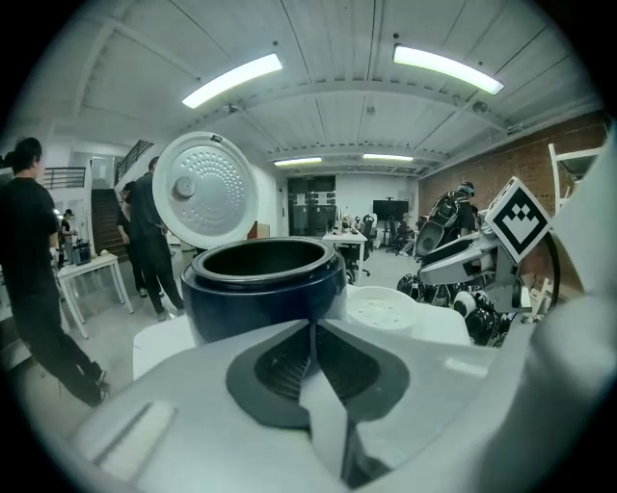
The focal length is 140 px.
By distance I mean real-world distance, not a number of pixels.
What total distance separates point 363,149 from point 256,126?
2.460m

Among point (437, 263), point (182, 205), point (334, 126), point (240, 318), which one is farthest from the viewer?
point (334, 126)

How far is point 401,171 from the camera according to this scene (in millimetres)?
3937

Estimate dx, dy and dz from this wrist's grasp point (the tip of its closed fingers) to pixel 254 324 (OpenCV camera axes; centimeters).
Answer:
(-6.1, 1.9, 1.4)

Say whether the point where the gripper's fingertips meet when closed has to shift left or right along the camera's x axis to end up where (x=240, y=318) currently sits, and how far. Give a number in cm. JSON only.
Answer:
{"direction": "left", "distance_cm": 7.3}

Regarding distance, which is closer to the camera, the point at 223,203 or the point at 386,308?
the point at 223,203

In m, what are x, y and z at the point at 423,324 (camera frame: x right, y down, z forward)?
(0.316, 0.213, 0.316)

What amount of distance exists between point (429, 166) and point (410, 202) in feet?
4.487

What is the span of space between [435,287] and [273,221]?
409.8cm

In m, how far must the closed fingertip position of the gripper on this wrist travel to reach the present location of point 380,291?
0.431

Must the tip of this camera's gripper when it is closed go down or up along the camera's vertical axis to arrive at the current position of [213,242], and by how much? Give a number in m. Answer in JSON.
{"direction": "up", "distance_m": 0.067}

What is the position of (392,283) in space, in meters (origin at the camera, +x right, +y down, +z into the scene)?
(1.418, 0.601, 2.258)

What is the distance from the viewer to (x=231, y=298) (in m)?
0.123

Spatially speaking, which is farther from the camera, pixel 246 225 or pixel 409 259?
pixel 409 259

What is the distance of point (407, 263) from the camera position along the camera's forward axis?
3241 millimetres

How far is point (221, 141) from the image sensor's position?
0.266 meters

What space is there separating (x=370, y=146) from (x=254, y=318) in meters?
4.118

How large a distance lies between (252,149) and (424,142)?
13.163 ft

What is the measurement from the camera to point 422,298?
53.54 inches

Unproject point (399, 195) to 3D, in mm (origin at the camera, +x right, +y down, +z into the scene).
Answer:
(3036, -1785, 4319)

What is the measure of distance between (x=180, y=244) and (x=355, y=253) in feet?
14.798

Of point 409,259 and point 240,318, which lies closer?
point 240,318

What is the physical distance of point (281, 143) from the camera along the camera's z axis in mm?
3030

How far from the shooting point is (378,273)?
8.797 ft

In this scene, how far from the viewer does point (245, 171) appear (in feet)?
1.147

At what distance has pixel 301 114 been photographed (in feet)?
6.447

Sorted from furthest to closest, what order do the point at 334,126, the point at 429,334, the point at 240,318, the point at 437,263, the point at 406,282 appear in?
1. the point at 334,126
2. the point at 406,282
3. the point at 429,334
4. the point at 437,263
5. the point at 240,318
